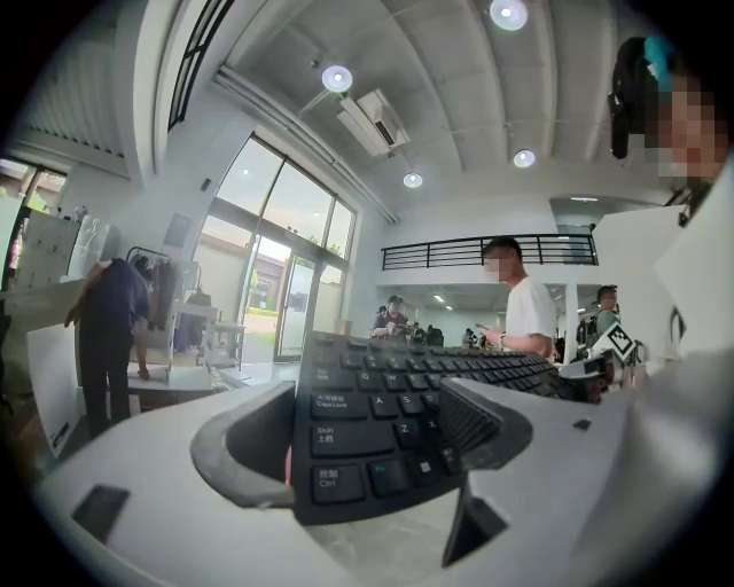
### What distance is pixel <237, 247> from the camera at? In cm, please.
Around 246.7 centimeters.

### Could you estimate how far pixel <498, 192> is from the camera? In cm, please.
Around 369.6 centimeters.

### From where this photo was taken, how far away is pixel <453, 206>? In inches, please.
Around 173.7 inches.

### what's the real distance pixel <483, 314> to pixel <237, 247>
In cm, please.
Around 765.3 centimeters.

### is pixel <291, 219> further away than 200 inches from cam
No.

